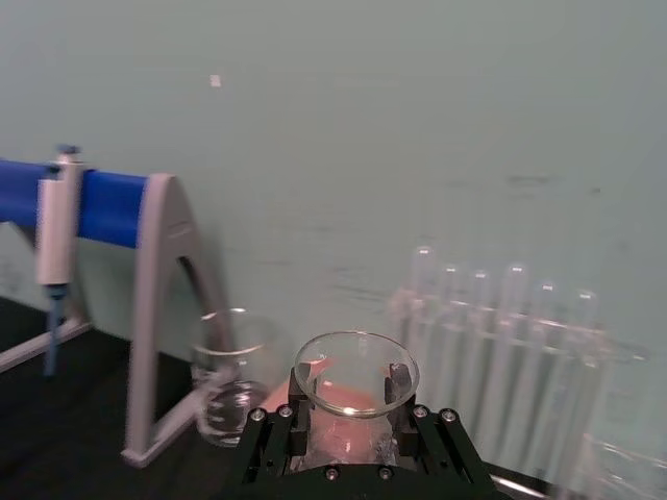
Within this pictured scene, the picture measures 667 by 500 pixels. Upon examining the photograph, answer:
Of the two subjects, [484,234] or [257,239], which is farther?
[257,239]

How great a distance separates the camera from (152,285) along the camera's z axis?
0.373 m

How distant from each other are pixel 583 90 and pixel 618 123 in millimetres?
34

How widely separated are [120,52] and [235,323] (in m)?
0.335

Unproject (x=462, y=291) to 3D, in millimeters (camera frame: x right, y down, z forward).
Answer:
(117, 37, 366)

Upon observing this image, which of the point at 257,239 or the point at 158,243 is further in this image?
the point at 257,239

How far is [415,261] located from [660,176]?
192mm

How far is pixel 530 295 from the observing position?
34.5 centimetres

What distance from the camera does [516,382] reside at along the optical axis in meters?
0.374

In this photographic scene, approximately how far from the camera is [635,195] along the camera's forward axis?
295 millimetres

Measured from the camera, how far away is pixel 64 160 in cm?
39.1

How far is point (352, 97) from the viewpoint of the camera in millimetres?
364

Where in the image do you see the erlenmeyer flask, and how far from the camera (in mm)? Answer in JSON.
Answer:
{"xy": [354, 365], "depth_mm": 165}

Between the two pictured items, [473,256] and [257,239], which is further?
[257,239]

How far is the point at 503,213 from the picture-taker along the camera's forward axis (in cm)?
33.8

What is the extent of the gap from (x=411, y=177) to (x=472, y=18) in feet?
0.425

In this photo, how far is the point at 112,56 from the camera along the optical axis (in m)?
0.470

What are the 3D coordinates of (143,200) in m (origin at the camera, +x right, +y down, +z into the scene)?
(-0.171, -0.045, 0.372)
